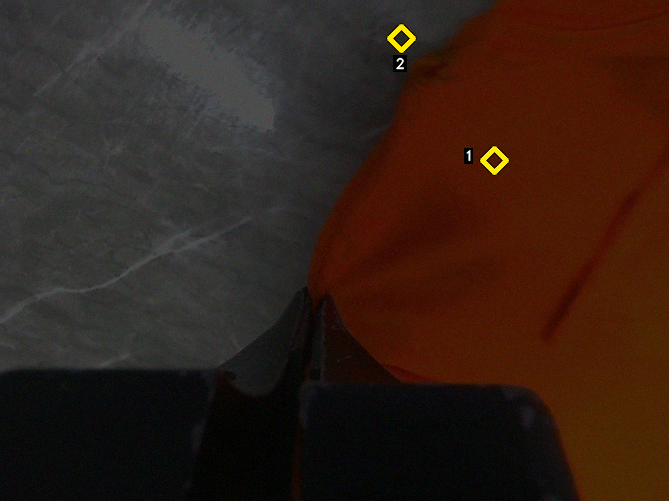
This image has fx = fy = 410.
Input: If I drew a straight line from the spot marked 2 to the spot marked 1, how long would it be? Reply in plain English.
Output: The spot marked 2 and the spot marked 1 sit about 1.9 inches from each other.
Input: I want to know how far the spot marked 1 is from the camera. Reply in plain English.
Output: The spot marked 1 appears at a camera distance of 5.3 inches.
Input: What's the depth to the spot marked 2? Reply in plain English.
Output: The distance from the camera to the spot marked 2 is 4.7 inches.
